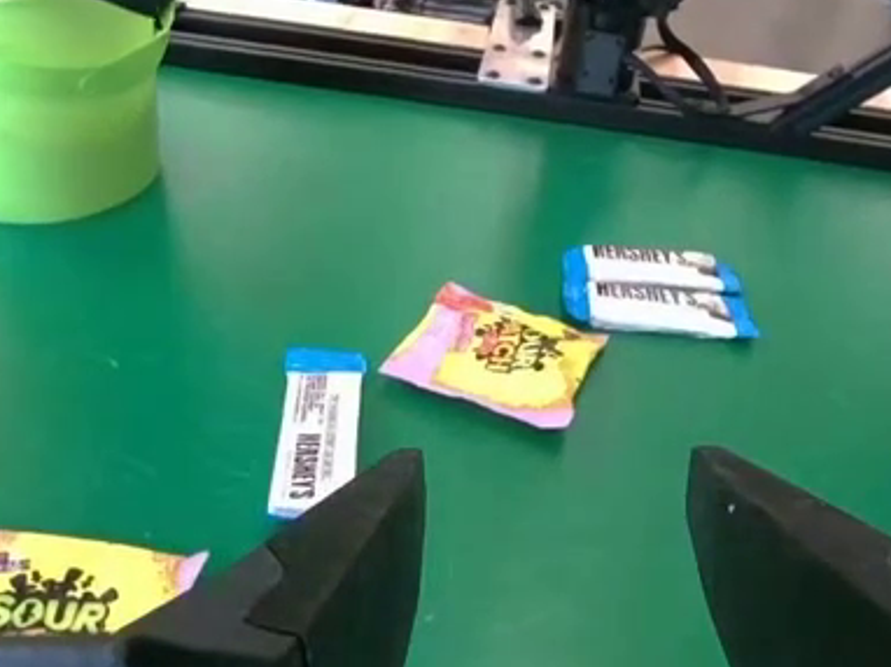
Input: If the yellow packet at (64, 588) were pushed directly away from the narrow white-and-blue bar at (309, 437), would it move to the right or left in the image?
Output: Left.
Input: If I put my fingers on the left side of the yellow packet at (64, 588), from the camera's view, are they between the yellow packet at (64, 588) and the narrow white-and-blue bar at (309, 437)?
Output: No.
Input: Cropping in from just one edge, from which edge, bottom or top, would the narrow white-and-blue bar at (309, 437) survive longer than the yellow packet at (64, 588)?
Output: Bottom.
Input: A horizontal line sweeps down the photo from the top edge. Which of the yellow packet at (64, 588) or the narrow white-and-blue bar at (309, 437) does it touch first?
Output: The narrow white-and-blue bar.
